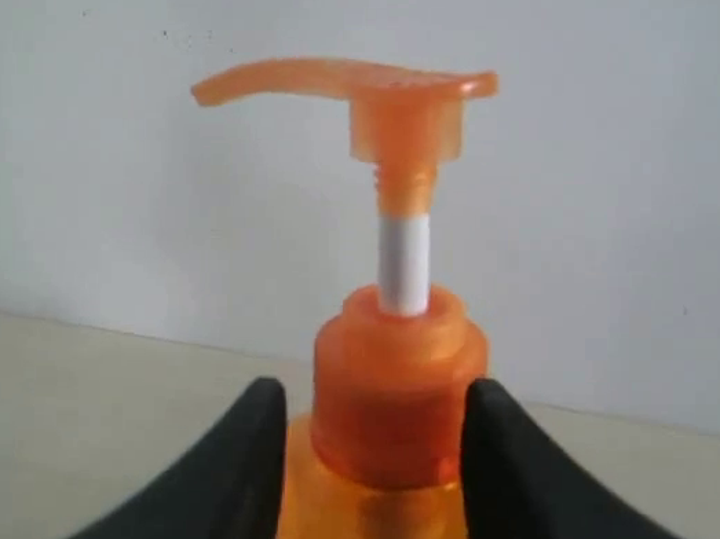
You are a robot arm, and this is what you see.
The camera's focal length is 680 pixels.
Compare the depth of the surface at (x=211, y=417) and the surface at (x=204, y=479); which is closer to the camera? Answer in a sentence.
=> The closer one is the surface at (x=204, y=479).
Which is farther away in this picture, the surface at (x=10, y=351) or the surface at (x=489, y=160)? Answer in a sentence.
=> I'd go with the surface at (x=10, y=351).
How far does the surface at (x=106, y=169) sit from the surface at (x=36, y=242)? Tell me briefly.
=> Roughly 0.113 metres.
